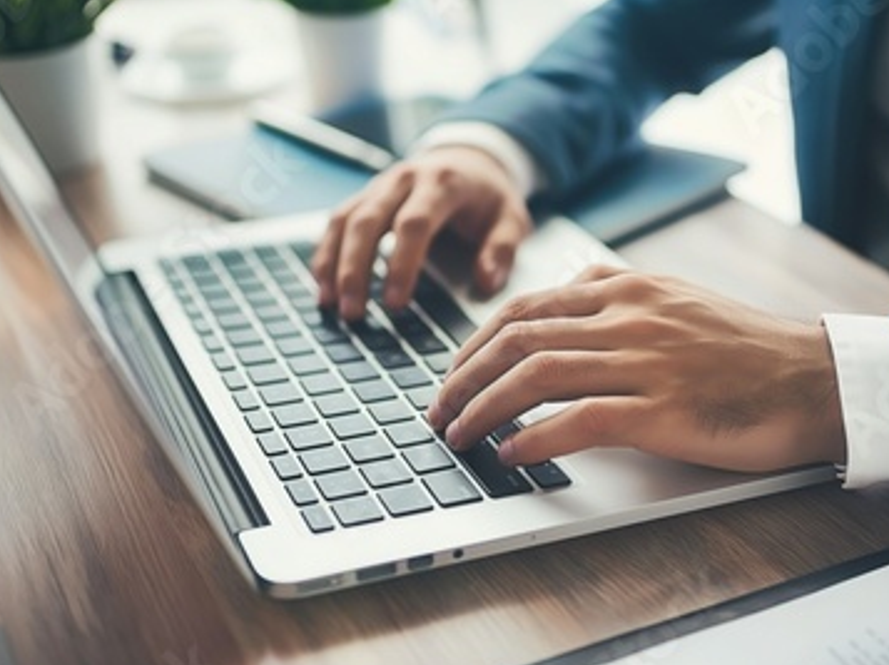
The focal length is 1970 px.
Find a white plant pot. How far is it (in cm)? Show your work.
Position in the image: (53, 100)
Edges: (33, 56), (83, 165)
Apparent size = sqrt((83 - 33)^2 + (165 - 56)^2) = 120 px
True size: about 7.2 cm
Depth = focal length * true size / apparent size = 1970 * 7.2 / 120 = 118.2 cm
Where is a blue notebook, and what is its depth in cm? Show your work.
Position in the image: (329, 180)
Edges: (145, 165), (723, 190)
Apparent size = sqrt((723 - 145)^2 + (190 - 165)^2) = 579 px
True size: about 34.1 cm
Depth = focal length * true size / apparent size = 1970 * 34.1 / 579 = 116.0 cm
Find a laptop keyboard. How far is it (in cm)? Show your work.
Position in the image: (342, 389)
Edges: (183, 260), (481, 499)
Apparent size = sqrt((481 - 183)^2 + (499 - 260)^2) = 382 px
True size: about 17.7 cm
Depth = focal length * true size / apparent size = 1970 * 17.7 / 382 = 91.3 cm
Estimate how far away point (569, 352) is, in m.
0.865
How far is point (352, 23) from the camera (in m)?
1.283
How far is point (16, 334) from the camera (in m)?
0.986
